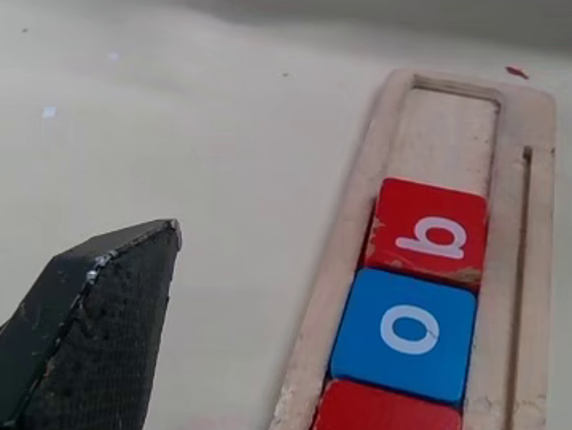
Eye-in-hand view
lens-to-surface at (528,322) distance: 0.154 meters
lens-to-surface at (537,384) distance: 0.144 meters
lens-to-surface at (252,16) distance: 0.250 meters
lens-to-surface at (556,320) distance: 0.158 meters
lens-to-surface at (246,319) distance: 0.162 meters
